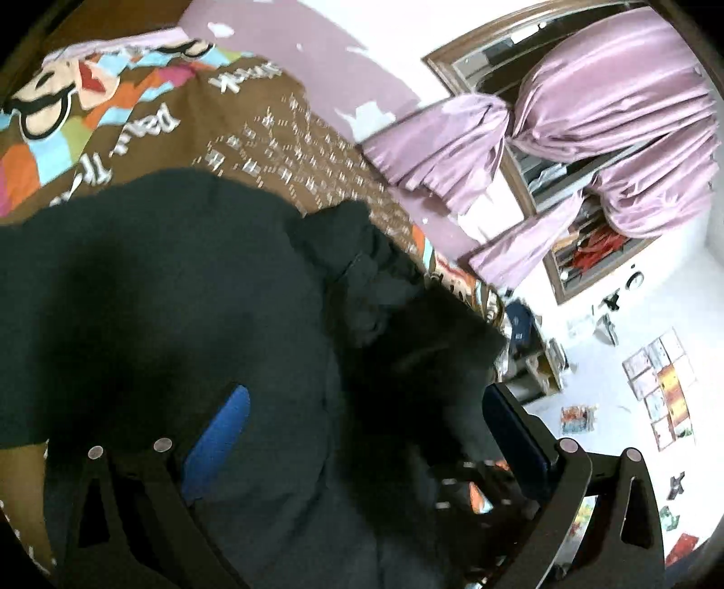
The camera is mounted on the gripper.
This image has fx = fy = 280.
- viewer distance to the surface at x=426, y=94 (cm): 76.9
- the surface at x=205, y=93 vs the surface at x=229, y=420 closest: surface at x=229, y=420
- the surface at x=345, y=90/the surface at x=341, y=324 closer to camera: surface at x=341, y=324
